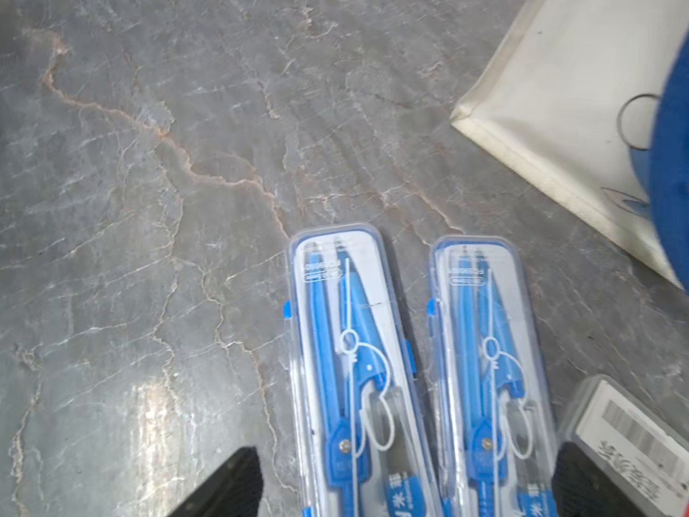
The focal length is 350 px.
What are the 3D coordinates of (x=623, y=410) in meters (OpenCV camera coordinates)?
(0.128, 0.065, 0.143)

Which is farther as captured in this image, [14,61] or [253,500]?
[14,61]

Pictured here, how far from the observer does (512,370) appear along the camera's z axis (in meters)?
0.155

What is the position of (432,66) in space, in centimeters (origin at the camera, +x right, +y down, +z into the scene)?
(6.9, -13.6, 26.8)

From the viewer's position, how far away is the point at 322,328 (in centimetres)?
16.9

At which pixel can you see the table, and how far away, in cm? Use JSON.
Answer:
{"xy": [108, 235], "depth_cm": 20.7}

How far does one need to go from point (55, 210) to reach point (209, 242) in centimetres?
8.1

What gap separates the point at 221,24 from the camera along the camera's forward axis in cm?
28.5

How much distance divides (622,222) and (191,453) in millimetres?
259

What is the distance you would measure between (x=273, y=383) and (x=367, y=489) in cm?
6.1

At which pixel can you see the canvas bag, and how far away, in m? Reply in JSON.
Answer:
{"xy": [571, 98], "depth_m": 0.164}

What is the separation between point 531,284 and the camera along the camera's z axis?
0.621 feet

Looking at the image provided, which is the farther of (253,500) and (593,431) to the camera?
(593,431)

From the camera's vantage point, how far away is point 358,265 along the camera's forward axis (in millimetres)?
181

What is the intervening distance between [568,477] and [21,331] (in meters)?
0.227

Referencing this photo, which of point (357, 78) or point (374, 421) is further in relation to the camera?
point (357, 78)

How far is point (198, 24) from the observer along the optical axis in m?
0.285

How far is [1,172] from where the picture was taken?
0.225 metres

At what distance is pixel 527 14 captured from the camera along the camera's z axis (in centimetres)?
16.5
